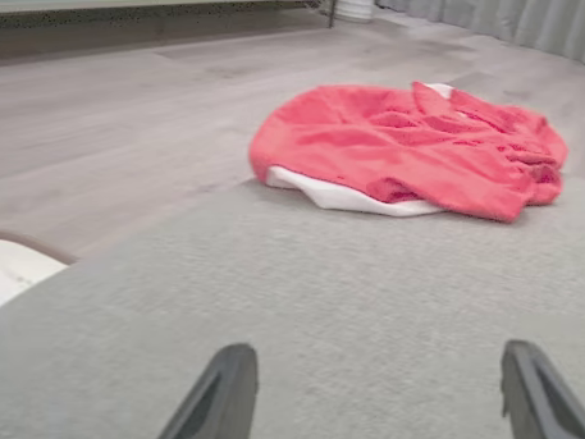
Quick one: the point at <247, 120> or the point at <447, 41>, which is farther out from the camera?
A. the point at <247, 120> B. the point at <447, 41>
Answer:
B
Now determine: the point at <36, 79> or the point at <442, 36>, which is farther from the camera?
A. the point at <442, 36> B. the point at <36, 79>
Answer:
A
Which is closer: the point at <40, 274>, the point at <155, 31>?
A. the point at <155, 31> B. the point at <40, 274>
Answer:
B
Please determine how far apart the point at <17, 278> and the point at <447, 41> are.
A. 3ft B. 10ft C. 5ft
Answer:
B
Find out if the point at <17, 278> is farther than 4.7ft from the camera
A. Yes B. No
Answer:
B
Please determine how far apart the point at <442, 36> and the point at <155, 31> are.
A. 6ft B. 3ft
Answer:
A
